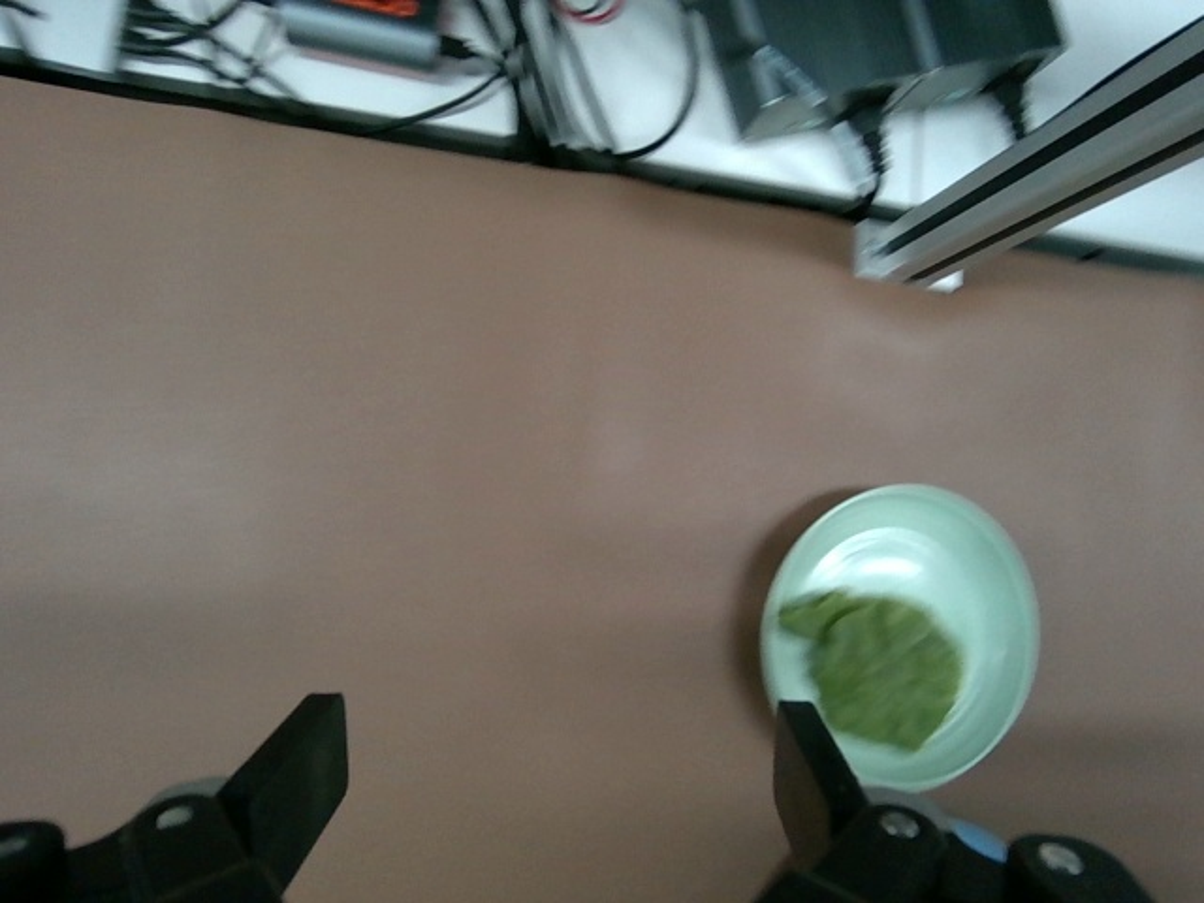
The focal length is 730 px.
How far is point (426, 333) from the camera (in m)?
0.46
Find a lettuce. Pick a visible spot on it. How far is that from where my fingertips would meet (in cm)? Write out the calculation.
Where the fingertips would meet: pixel (562, 735), depth ≈ 16.4 cm
Lettuce: pixel (877, 672), depth ≈ 47.5 cm
Ahead = object depth − fingertip depth = 47.5 − 16.4 = 31.1 cm
Right of the fingertips ≈ 18.7 cm
Down from the fingertips ≈ 7.7 cm
Distance = √(ahead² + right² + down²) = √(31.1² + 18.7² + 7.7²) = 37.1 cm
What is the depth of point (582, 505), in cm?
46.7
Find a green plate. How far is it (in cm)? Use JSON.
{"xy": [943, 554], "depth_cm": 50.3}
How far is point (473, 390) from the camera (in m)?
0.46
